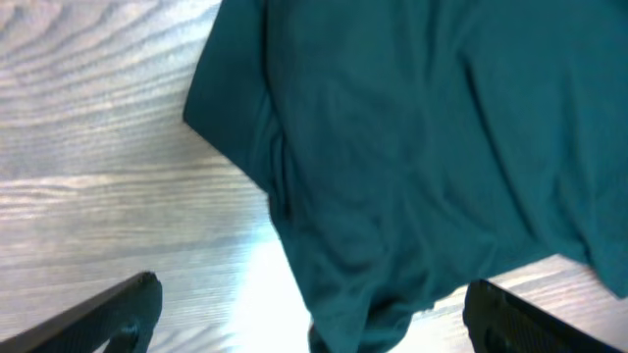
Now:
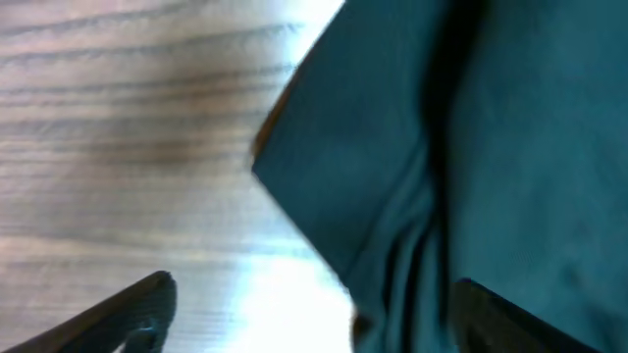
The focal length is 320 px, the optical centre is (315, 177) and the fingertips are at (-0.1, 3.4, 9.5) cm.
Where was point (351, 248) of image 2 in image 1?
[244, 148]
